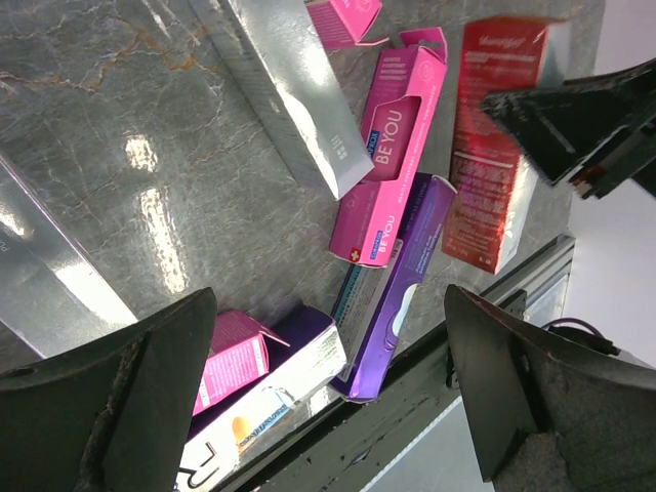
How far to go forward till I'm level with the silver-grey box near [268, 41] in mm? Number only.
119
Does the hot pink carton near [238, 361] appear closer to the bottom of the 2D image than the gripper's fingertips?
yes
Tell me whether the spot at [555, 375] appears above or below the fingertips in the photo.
below
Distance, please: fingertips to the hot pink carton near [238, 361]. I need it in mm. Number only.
119
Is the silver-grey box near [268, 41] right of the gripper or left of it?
left
